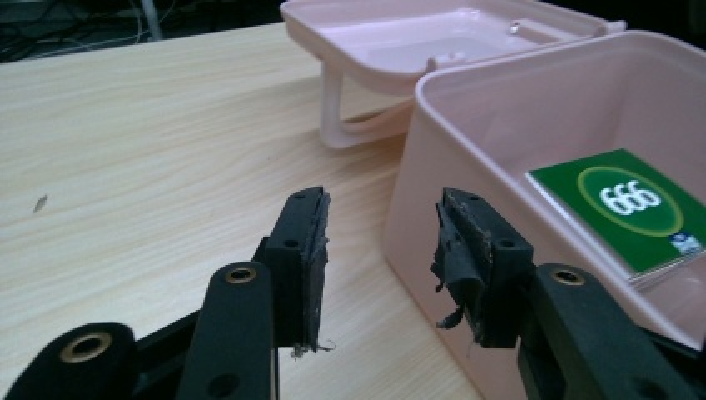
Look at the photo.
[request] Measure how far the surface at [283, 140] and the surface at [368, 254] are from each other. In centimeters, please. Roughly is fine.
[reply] 14 centimeters
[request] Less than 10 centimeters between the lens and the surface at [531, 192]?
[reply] no
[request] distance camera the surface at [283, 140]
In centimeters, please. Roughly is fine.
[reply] 33 centimeters
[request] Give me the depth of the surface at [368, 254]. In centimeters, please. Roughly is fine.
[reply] 26 centimeters
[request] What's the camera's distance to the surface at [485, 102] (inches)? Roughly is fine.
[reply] 8 inches
